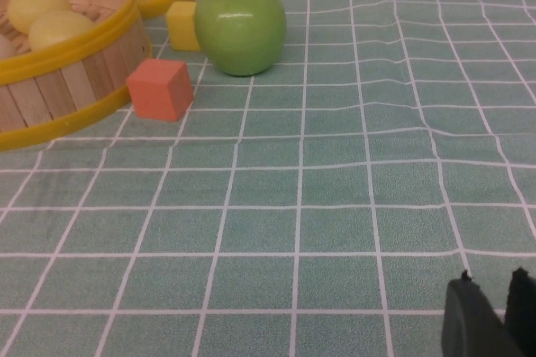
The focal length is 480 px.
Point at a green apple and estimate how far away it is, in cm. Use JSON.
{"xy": [239, 25], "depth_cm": 41.3}
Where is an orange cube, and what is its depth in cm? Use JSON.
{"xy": [159, 82], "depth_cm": 38.1}
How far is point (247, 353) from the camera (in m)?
0.242
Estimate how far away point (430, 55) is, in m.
0.457
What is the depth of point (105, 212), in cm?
32.6
